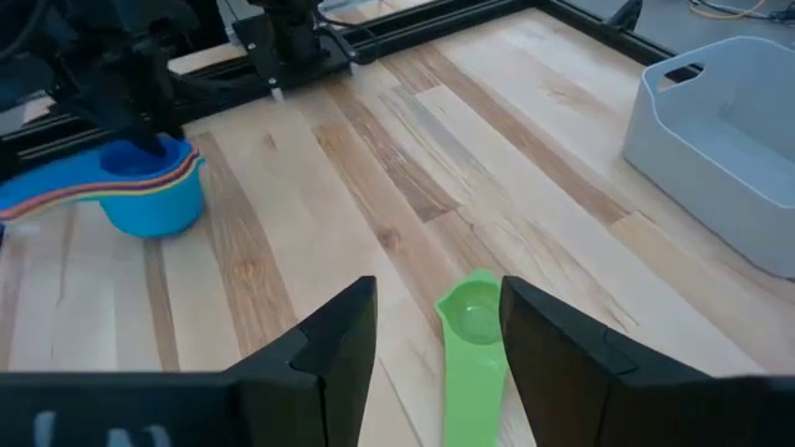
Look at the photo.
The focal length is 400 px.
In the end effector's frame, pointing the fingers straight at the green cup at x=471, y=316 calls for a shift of 3.7 cm to the right and 10.5 cm down.
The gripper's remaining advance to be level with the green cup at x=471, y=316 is 15.2 cm.
